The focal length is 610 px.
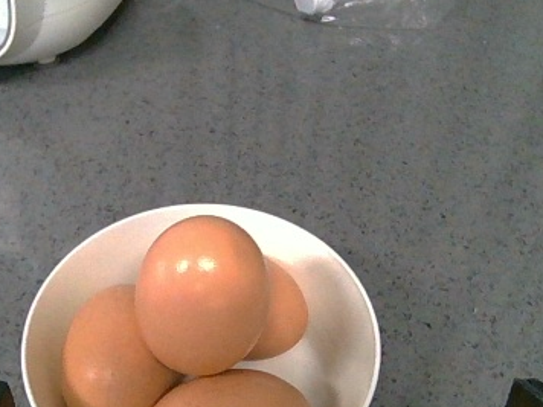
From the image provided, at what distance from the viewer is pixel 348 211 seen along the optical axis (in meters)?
0.310

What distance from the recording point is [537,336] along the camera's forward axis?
26.0 centimetres

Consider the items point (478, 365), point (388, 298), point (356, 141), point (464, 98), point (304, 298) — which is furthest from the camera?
point (464, 98)

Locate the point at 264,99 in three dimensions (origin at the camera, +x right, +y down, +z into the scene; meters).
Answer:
(-0.005, -0.063, 0.382)

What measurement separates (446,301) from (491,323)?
20 mm

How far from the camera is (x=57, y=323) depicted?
0.662ft

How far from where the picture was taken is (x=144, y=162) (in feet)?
1.083

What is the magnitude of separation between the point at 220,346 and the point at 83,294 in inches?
2.58

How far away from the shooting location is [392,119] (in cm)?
37.2

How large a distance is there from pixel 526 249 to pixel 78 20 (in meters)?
0.281

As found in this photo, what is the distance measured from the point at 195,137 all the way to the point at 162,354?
0.189m

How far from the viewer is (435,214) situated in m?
0.312

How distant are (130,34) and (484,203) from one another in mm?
267

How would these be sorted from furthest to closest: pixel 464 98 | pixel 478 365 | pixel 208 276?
pixel 464 98 → pixel 478 365 → pixel 208 276

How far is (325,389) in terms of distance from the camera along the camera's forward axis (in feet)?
0.713

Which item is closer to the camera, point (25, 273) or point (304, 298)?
point (304, 298)

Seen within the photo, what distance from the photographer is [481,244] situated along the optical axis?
298 millimetres

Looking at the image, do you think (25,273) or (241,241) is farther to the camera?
(25,273)

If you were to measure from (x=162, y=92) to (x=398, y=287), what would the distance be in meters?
0.196

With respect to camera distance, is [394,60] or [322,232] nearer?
[322,232]

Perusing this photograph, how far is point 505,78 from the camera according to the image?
0.411m

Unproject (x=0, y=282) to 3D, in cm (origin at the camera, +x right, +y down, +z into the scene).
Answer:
(-12.3, 3.6, 26.2)

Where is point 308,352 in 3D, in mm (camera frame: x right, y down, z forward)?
(14, 57, 230)
